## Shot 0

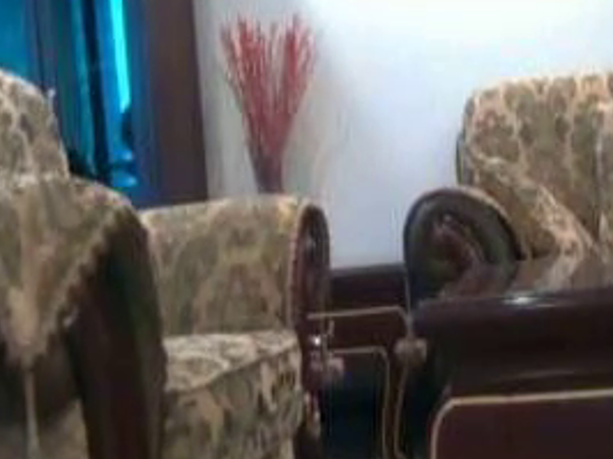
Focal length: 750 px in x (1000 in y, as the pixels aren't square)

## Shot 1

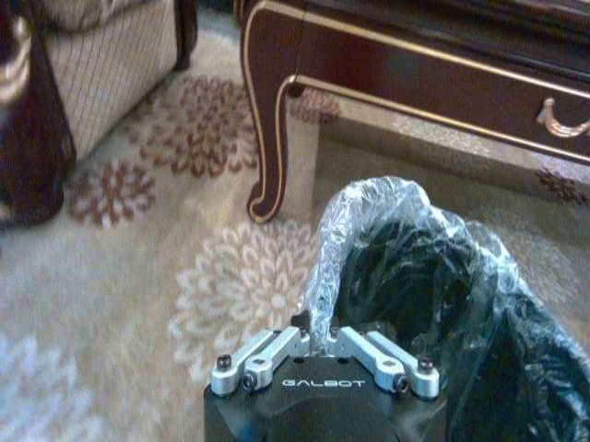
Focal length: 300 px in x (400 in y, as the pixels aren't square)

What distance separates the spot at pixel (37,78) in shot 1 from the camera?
Its depth is about 0.59 m.
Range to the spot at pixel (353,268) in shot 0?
Its depth is about 2.27 m.
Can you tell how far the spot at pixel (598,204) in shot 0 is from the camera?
Maybe 2.43 m.
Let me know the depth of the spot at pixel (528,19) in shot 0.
Roughly 2.93 m.
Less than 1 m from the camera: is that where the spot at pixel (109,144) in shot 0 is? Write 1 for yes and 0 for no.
0
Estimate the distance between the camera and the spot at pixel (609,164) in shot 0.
Estimated at 2.39 m.
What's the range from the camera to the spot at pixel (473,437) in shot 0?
That's 0.98 m.
